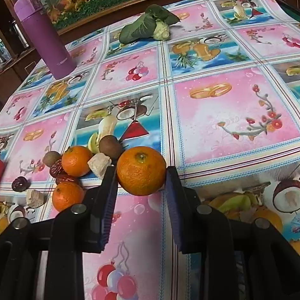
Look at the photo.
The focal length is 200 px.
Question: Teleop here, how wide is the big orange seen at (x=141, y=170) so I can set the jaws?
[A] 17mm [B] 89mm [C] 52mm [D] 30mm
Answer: D

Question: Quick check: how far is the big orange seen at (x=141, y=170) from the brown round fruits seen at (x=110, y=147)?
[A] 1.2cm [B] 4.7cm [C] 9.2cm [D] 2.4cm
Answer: C

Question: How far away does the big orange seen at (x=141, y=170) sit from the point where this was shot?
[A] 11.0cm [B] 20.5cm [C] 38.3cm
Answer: A

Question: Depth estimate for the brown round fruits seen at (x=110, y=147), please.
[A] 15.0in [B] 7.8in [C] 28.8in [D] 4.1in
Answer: B

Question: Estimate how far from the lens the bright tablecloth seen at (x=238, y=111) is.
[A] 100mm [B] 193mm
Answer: B

